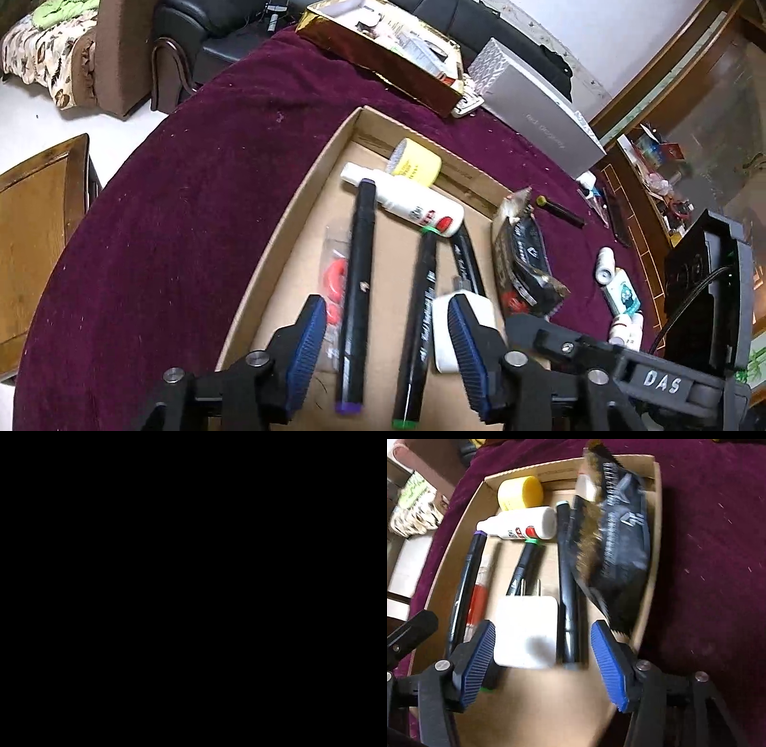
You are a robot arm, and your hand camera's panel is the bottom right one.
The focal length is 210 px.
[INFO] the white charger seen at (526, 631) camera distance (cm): 14
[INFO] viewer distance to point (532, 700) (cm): 15
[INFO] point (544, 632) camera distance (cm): 14
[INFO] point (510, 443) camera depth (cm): 27
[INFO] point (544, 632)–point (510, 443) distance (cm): 32
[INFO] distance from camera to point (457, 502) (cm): 27
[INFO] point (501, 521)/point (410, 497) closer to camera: point (501, 521)
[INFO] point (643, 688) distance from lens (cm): 7
